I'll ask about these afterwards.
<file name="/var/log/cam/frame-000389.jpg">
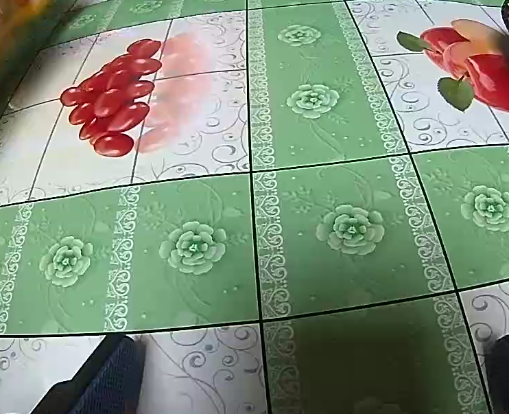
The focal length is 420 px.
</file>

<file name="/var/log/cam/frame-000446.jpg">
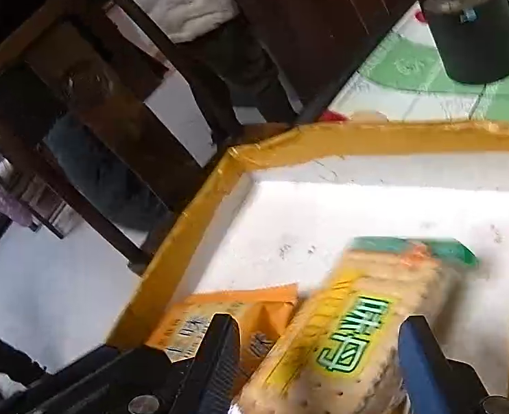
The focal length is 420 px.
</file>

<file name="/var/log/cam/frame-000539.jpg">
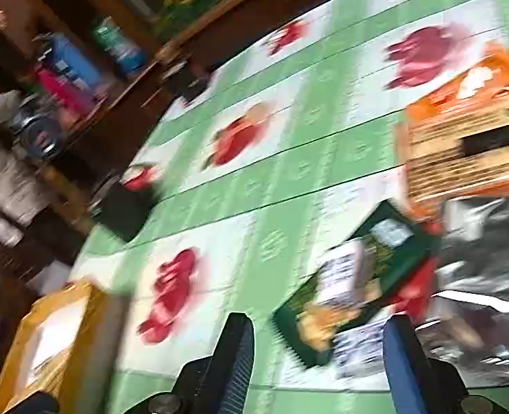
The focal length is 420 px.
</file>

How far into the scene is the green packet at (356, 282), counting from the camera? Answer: 18.7 cm
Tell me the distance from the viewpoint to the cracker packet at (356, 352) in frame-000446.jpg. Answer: 13.1 cm
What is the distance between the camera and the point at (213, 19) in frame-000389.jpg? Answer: 23.4 cm
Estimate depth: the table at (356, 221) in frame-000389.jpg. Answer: 13.7 cm
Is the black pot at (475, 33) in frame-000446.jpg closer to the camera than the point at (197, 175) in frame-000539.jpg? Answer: yes
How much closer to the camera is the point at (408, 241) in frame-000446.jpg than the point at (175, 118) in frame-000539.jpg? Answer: 47.6 cm
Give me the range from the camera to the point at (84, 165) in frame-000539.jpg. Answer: 198.1 cm
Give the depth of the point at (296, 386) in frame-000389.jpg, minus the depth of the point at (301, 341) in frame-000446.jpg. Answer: -3.7 cm
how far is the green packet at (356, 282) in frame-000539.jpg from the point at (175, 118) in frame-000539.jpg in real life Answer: 51.9 cm
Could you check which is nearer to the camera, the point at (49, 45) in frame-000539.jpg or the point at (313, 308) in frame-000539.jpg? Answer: the point at (313, 308) in frame-000539.jpg
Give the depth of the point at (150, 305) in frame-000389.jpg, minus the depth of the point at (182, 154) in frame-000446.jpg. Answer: -76.1 cm
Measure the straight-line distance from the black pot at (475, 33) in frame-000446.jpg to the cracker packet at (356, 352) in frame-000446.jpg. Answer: 20.1 cm
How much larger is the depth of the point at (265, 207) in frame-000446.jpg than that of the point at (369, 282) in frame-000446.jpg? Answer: 10.4 cm
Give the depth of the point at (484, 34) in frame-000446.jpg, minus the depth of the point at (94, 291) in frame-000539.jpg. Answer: -13.3 cm
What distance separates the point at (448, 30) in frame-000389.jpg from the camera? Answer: 20.8 cm
